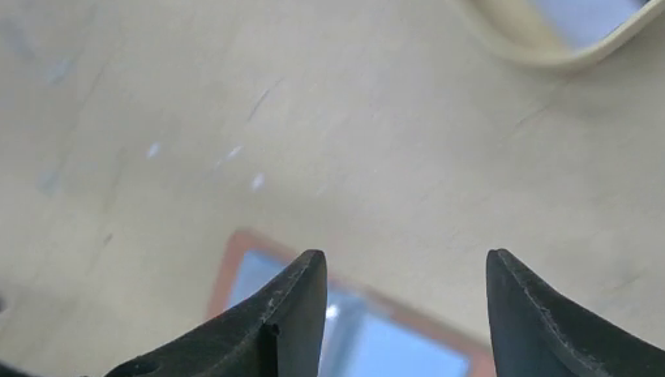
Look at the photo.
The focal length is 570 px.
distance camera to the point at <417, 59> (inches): 11
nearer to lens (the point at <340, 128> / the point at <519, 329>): point at <519, 329>
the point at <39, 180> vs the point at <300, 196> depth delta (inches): 3
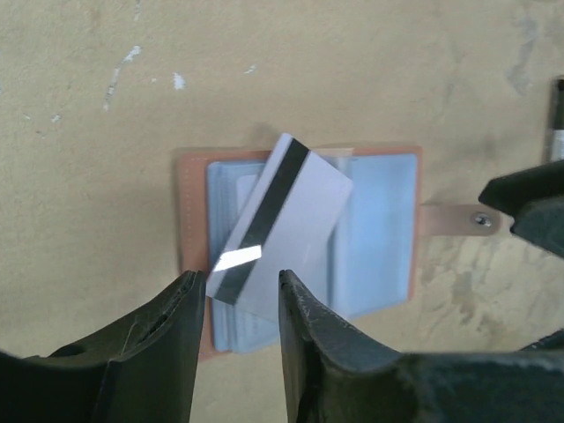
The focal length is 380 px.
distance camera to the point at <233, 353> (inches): 8
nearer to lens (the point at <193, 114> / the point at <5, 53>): point at <5, 53>
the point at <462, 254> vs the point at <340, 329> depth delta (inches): 8
